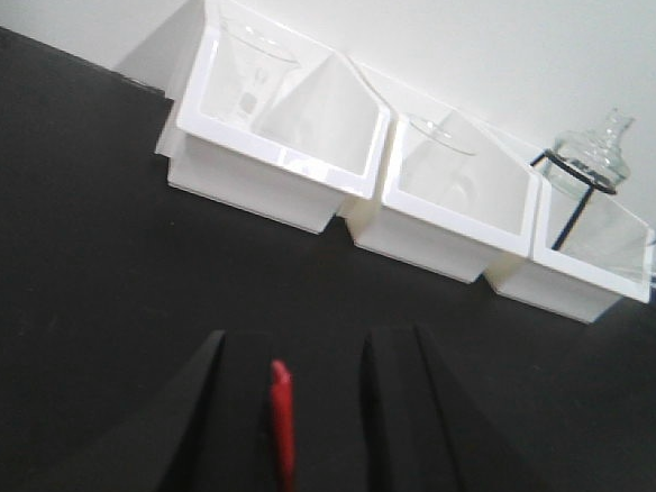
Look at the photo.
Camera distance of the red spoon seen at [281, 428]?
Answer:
10.2 cm
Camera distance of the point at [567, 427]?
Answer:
39.6 cm
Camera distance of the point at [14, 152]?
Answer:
35.1 cm
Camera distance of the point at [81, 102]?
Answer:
45.2 cm
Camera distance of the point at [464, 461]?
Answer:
7.5 cm
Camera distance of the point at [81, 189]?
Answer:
35.2 cm
